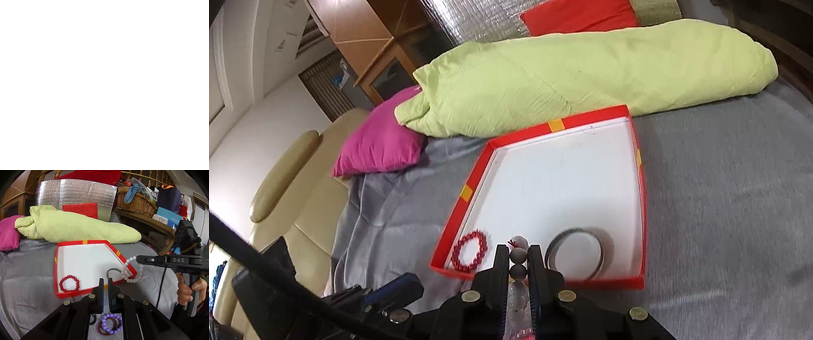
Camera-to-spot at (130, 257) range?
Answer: roughly 41.3 cm
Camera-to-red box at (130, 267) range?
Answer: roughly 29.6 cm
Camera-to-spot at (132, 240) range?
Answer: roughly 53.7 cm
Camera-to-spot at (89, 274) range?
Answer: roughly 25.9 cm
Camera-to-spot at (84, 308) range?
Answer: roughly 6.2 cm
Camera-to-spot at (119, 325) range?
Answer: roughly 14.5 cm
